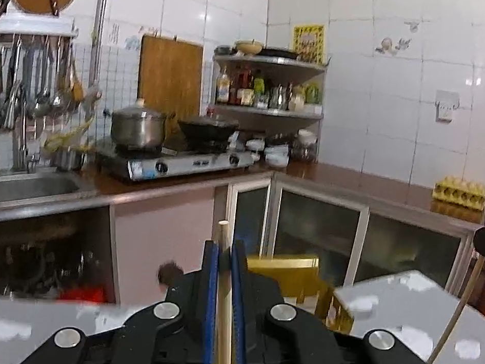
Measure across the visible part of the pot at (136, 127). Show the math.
Actual size ≈ 23.3 cm
Edges: (111, 122), (164, 126)
Size in the image = sqrt((164 - 111)^2 + (126 - 122)^2) = 53 px
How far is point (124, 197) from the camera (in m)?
1.065
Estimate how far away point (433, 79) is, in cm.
148.3
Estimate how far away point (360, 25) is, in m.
1.760
